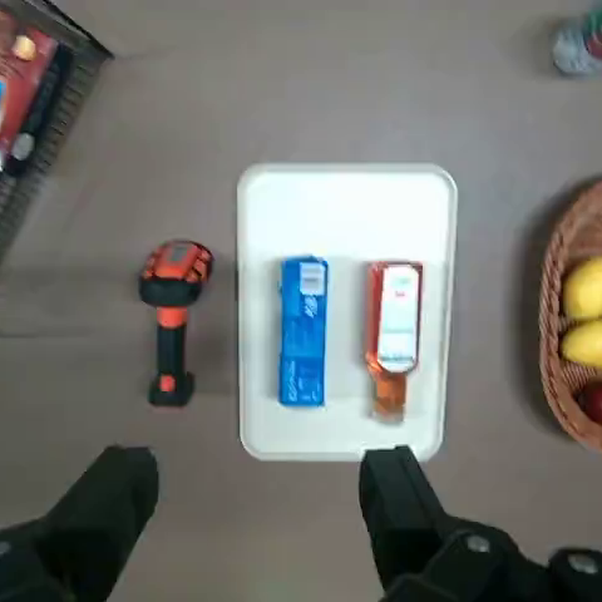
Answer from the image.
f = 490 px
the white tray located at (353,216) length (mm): 383
